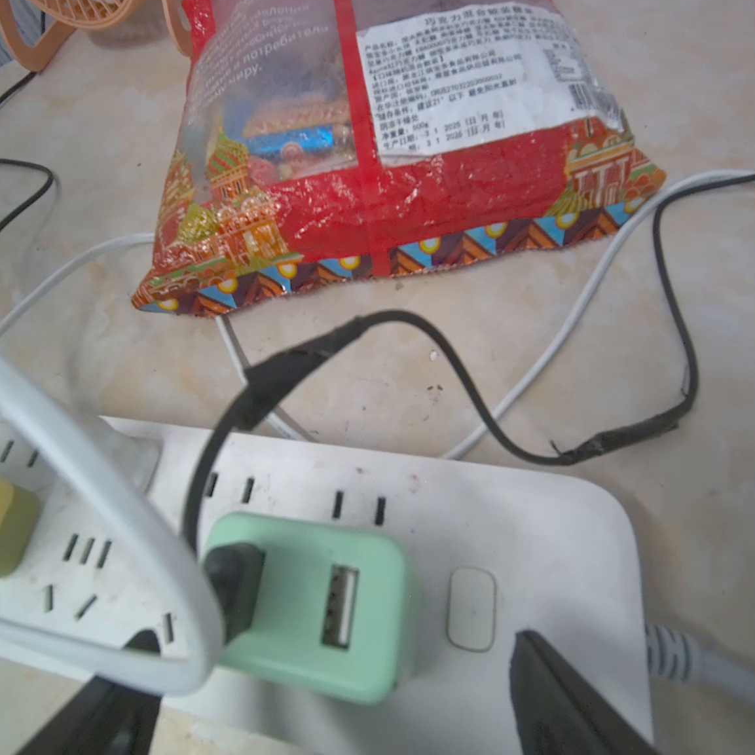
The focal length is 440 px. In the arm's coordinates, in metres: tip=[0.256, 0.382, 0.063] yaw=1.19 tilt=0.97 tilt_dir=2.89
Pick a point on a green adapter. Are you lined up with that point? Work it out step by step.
Green adapter: at (329, 636)
Where the gripper would land if lowered vertically: (341, 631)
Offset right in the image ≈ 0.003 m
Offset up in the image ≈ -0.001 m
Image right, in the arm's axes = (cos(yaw), sin(yaw)) = (cos(1.19), sin(1.19)) = (0.372, 0.928)
Image up, in the arm's axes = (-sin(yaw), cos(yaw)) = (-0.928, 0.372)
Move = offset right · image right + offset up · image up = 0.003 · (0.372, 0.928) + (-0.001) · (-0.928, 0.372) = (0.002, 0.002) m
Goal = tip + move = (0.256, 0.382) + (0.002, 0.002) = (0.258, 0.384) m
Length of the move = √(0.002² + 0.002²) = 0.003 m
Lined up (within 0.02 m)? 0.003 < 0.02, so yes
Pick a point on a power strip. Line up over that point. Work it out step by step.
Power strip: at (535, 527)
Where the gripper would land if lowered vertically: (341, 631)
Offset right in the image ≈ 0.048 m
Offset up in the image ≈ 0.022 m
Image right, in the arm's axes = (cos(yaw), sin(yaw)) = (cos(1.19), sin(1.19)) = (0.372, 0.928)
Image up, in the arm's axes = (-sin(yaw), cos(yaw)) = (-0.928, 0.372)
Move = offset right · image right + offset up · image up = 0.048 · (0.372, 0.928) + 0.022 · (-0.928, 0.372) = (-0.003, 0.053) m
Goal = tip + move = (0.256, 0.382) + (-0.003, 0.053) = (0.253, 0.435) m
Length of the move = √((-0.003)² + 0.053²) = 0.053 m
Lined up before the move (within 0.02 m)? 0.053 ≥ 0.02, so no
